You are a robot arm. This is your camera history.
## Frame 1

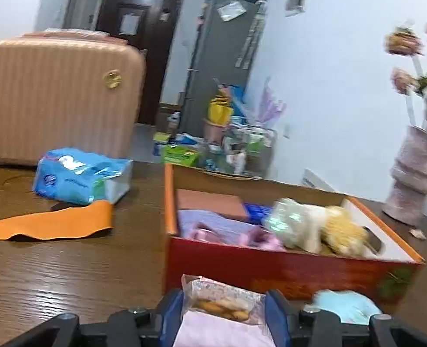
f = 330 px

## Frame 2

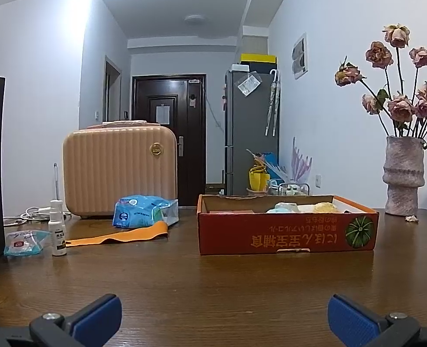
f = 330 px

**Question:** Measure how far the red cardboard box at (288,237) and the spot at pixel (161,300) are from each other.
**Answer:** 10.1 in.

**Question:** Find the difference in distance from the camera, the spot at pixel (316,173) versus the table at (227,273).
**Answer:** 72.3 in.

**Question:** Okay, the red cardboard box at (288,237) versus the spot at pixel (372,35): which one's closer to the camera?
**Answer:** The red cardboard box at (288,237).

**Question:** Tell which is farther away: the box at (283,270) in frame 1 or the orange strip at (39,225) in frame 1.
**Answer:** The orange strip.

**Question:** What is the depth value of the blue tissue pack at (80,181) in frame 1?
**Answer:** 17.3 in.

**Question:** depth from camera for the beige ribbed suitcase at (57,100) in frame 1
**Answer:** 19.7 in.

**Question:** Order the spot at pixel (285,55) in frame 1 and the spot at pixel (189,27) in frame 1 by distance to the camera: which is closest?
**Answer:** The spot at pixel (285,55) in frame 1.

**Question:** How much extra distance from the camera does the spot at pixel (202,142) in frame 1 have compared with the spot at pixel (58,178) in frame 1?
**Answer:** 101.7 in.

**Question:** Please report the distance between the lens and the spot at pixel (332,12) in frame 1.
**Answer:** 65.6 in.

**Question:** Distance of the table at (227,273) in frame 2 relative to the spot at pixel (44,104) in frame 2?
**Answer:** 119.0 in.

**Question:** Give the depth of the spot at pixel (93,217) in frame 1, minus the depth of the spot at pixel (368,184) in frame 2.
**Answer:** -43.3 in.

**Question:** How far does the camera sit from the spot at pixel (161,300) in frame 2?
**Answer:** 14.1 in.

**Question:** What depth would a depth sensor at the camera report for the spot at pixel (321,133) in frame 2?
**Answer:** 86.2 in.

